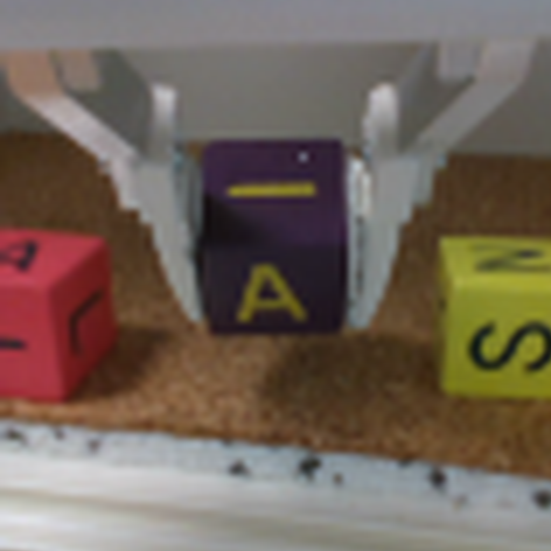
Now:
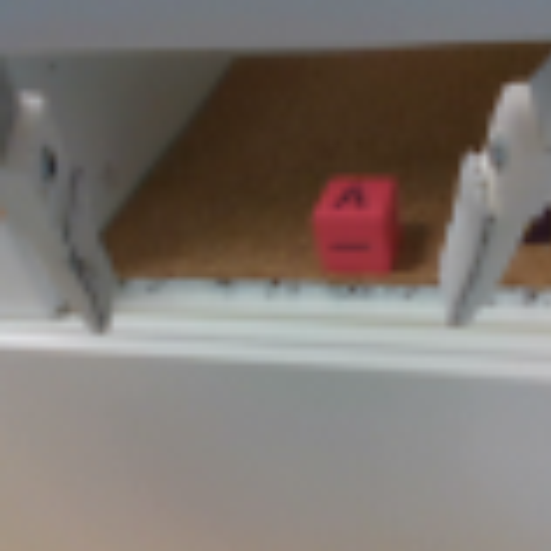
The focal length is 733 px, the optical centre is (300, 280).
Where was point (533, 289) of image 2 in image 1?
[313, 452]
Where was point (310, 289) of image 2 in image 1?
out of view
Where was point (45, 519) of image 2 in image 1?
out of view
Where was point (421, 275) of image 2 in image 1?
[122, 411]
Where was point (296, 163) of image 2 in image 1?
hidden
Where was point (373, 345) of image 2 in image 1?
out of view
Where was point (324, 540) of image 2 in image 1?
out of view
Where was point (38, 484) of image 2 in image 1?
out of view
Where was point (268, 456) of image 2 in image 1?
out of view
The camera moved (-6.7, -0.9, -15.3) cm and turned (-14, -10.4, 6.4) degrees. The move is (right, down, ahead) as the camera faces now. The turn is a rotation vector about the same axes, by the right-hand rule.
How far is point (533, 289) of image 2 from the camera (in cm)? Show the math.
Match in image 1: (313, 452)
Lens distortion: small
With the camera's turn undone = (313, 452) rotated by (14, 10.4, -6.4) degrees = (455, 261)
Disparity in x = 455 - 533 = -78 px
Pixels from centre = 455 - 300 = 155 px
Depth = (focal length * move right - pixels from centre * move ahead) / disparity = (733 * (-6.7) - 155 * (-15.3)) / (-78) = (-4911.1 - (-2371.5)) / (-78) = -2539.6 / (-78) = 32.6 cm
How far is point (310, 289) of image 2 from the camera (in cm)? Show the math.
Match in image 1: out of view, so can't triangulate
Depth ≈ 36.8 cm
